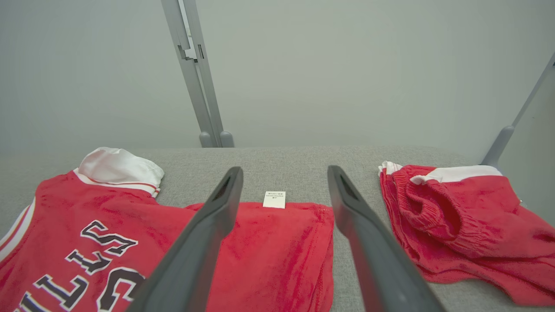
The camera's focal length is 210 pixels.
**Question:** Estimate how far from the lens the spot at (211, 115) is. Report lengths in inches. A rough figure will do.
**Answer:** 27 in

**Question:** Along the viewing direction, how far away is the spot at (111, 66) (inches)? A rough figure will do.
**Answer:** 23 in

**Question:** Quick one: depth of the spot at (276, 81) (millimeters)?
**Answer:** 607 mm

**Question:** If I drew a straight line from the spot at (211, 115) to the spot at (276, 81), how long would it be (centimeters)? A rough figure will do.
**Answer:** 24 cm

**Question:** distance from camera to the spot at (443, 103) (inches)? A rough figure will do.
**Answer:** 25 in

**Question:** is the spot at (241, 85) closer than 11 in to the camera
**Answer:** no

